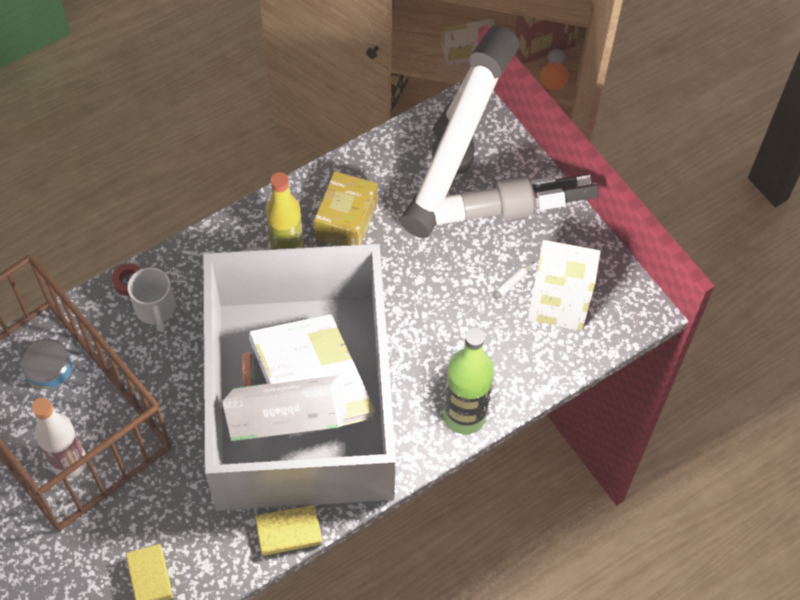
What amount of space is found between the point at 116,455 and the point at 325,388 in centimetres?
36.2

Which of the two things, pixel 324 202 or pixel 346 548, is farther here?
pixel 346 548

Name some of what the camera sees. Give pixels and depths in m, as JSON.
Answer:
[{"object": "can", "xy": [46, 363], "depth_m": 2.510}, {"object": "box", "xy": [346, 210], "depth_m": 2.627}]

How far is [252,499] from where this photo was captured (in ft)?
7.84

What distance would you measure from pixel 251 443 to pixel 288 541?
19.7 cm

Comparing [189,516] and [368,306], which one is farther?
[368,306]

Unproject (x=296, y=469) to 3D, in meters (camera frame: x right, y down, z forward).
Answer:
(-0.164, 0.268, 2.286)

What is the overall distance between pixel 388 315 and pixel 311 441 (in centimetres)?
27.9

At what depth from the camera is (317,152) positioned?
3.88 metres

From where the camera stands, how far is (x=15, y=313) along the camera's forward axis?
11.957 feet

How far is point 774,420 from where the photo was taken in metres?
3.53

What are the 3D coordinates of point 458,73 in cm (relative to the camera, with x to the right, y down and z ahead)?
(14.7, -56.8, 362.5)

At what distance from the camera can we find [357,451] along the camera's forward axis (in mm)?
2474

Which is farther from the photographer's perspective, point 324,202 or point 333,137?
point 333,137

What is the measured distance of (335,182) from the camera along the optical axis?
2.66 m

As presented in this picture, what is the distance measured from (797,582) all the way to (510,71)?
4.696 feet

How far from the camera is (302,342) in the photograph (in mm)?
2462

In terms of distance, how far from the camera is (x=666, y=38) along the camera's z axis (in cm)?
408.8
